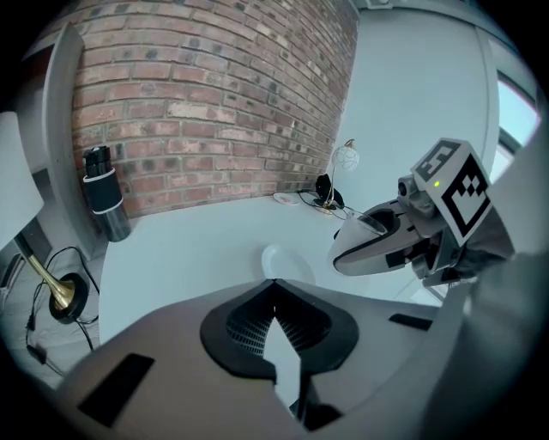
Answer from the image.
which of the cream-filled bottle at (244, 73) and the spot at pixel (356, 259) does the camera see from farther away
The camera can't see the cream-filled bottle from here.
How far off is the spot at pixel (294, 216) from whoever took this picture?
56.9 cm
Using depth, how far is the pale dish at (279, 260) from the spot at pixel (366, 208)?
91.4 cm
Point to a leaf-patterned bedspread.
I can't find the leaf-patterned bedspread in this picture.
